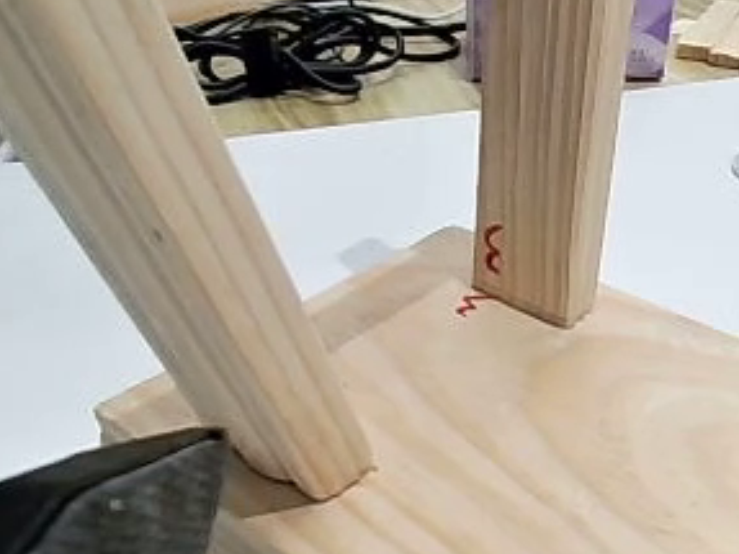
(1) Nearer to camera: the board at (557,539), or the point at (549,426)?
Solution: board at (557,539)
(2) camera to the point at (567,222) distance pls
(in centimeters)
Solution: 21.7
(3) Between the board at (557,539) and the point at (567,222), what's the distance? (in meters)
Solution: 0.095
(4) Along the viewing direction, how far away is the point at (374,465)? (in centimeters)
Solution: 17.9
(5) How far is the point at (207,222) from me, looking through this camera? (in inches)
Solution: 5.0
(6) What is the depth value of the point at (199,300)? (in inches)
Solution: 5.0
